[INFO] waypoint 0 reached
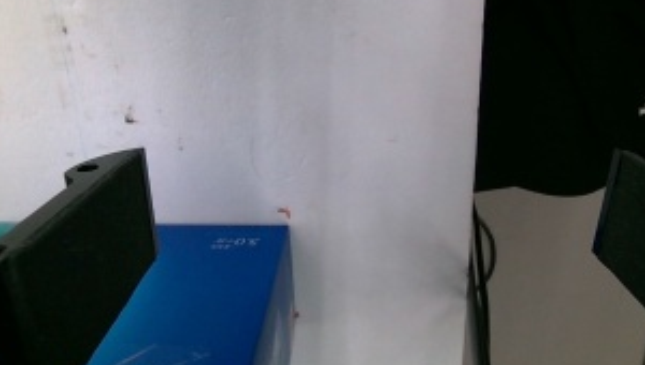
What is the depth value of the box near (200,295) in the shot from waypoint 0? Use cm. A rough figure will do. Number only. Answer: 29
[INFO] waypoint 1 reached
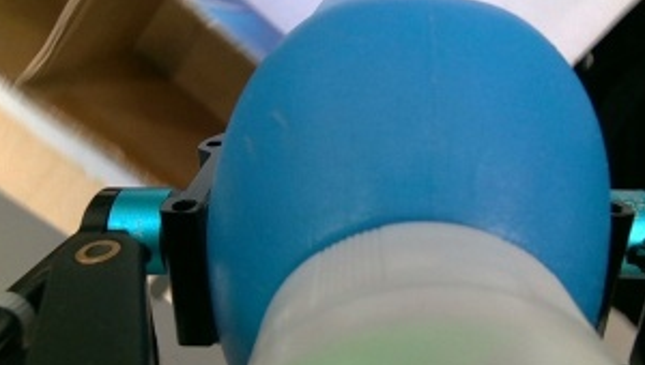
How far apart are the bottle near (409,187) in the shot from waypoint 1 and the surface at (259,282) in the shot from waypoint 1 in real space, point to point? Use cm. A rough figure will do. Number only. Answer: 3
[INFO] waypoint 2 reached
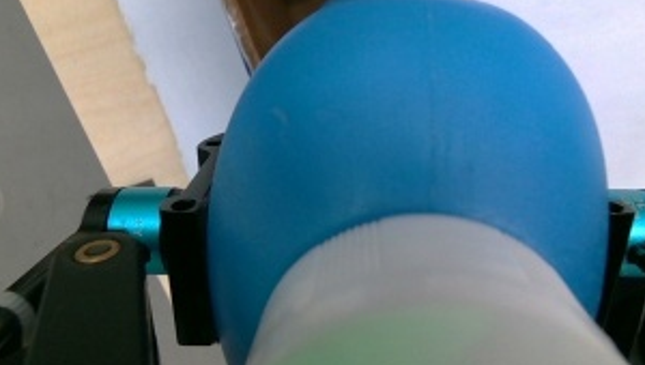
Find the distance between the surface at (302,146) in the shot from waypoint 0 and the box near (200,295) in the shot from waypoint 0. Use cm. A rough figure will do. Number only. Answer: 13
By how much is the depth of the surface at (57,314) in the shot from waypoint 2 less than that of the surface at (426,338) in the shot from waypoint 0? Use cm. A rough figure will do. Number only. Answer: 34
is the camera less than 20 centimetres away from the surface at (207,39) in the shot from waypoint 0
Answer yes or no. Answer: No
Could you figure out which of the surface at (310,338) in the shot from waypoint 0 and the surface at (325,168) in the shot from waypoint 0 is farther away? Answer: surface at (310,338) in the shot from waypoint 0
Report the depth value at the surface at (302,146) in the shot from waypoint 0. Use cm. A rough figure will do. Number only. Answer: 35
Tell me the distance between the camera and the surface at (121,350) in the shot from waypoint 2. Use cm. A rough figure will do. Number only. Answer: 6
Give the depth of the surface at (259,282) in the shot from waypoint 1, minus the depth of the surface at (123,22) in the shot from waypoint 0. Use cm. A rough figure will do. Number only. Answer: -24
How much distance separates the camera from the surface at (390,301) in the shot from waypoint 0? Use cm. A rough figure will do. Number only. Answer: 40
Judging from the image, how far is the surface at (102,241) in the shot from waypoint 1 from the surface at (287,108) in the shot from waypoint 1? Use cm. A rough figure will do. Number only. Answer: 4
